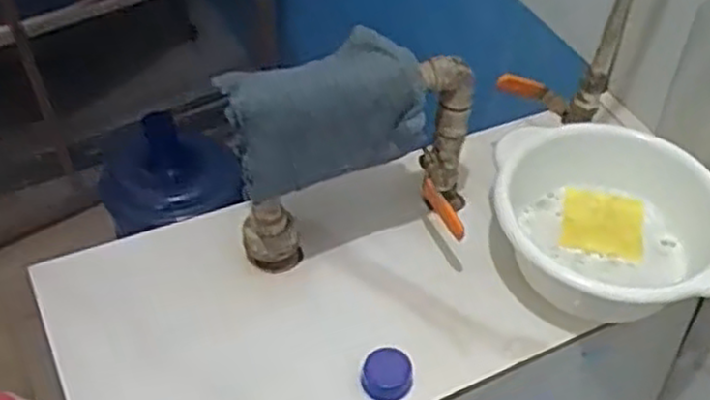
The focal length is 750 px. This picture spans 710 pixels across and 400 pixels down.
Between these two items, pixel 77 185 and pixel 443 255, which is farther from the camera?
pixel 77 185

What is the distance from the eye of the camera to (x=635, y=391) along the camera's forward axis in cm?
73.9

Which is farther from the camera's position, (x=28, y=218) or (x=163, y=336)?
(x=28, y=218)

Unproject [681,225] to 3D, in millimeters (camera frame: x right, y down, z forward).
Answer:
(304, 23, 666)

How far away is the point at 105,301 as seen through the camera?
0.653 m

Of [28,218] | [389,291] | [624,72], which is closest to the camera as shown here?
[389,291]

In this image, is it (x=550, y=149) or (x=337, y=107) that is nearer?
(x=337, y=107)

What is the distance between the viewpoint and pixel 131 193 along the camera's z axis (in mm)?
1417

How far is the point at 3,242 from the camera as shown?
184.5 centimetres

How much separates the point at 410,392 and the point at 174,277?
23.1cm

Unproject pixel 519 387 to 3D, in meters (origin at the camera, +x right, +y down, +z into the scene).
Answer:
(0.139, 0.159, 0.614)

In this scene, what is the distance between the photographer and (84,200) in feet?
6.282

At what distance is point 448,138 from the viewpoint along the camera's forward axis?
0.646 m

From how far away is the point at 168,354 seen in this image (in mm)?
603

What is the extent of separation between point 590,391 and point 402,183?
27.1 centimetres

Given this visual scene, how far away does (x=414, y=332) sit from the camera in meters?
0.606

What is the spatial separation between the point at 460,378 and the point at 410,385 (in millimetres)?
41

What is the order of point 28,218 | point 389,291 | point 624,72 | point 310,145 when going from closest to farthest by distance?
point 310,145, point 389,291, point 624,72, point 28,218

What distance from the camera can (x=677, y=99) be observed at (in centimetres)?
67.7

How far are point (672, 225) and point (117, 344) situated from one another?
1.610ft

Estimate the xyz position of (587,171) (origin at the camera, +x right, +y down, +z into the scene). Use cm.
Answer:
(21.6, -2.7, 67.9)

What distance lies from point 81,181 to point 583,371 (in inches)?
64.26

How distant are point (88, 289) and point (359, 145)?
26.4cm
